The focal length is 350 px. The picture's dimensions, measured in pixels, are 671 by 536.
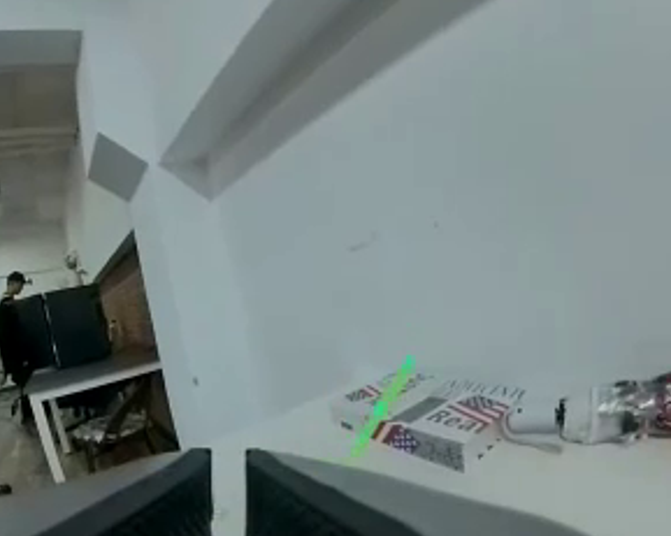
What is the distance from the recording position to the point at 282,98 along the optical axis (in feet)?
2.582

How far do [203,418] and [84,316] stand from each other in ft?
4.312

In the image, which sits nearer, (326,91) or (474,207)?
(474,207)

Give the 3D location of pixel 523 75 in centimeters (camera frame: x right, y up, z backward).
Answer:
(26.9, 25.7, -45.2)

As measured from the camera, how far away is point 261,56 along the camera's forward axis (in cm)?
67.3

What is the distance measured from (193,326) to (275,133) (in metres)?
0.629

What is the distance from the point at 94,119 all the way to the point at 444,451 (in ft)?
4.246

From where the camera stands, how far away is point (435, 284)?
615 millimetres

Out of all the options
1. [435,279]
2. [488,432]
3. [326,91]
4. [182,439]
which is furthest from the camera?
[182,439]

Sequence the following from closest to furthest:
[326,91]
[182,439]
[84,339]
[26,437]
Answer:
1. [326,91]
2. [182,439]
3. [84,339]
4. [26,437]

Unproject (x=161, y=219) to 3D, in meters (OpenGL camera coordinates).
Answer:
(-0.544, 0.163, -1.009)

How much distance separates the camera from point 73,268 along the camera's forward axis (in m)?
1.943

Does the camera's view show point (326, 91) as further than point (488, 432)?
Yes

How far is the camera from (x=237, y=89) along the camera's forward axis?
0.771 m

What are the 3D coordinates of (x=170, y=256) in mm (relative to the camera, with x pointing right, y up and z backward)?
(-510, 40, -1008)

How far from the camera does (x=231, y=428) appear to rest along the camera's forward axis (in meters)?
1.044

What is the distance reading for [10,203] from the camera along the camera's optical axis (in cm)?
344.9

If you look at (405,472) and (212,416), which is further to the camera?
(212,416)

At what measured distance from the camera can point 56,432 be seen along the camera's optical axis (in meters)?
2.037

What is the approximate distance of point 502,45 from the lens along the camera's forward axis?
1.504ft

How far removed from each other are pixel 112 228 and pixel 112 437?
1.297 meters

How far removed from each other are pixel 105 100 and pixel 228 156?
0.487 m

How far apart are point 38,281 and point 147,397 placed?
11.896 feet
